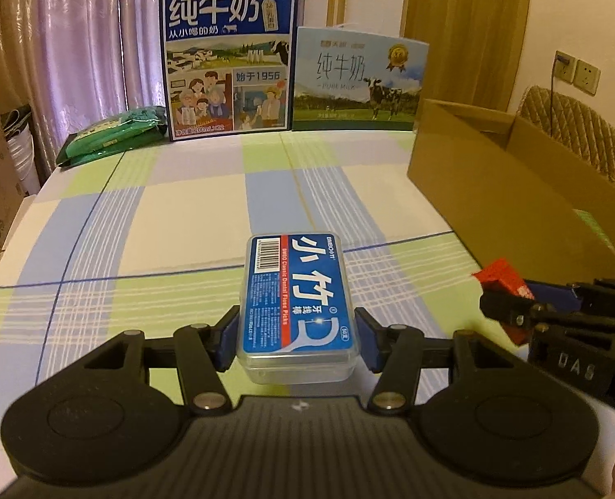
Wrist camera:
[request] From where this photo was taken, how far away is point (147,202)?
(A) 0.355 m
(B) 0.236 m
[reply] (A) 0.355 m
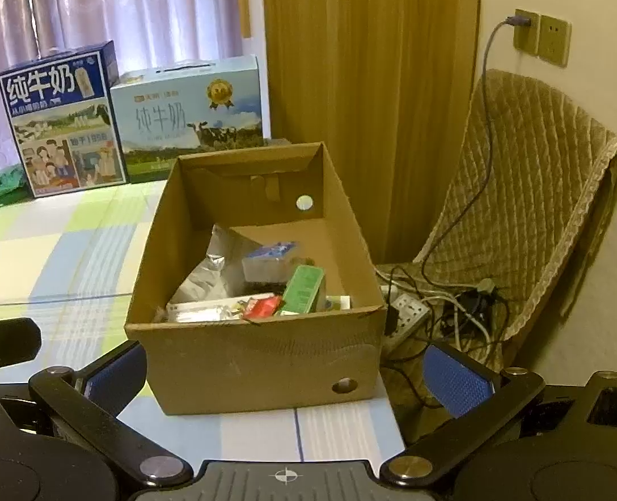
[request] From where this photo was taken, how far away is point (132,222)?
(A) 0.670 m
(B) 0.320 m
[reply] (A) 0.670 m
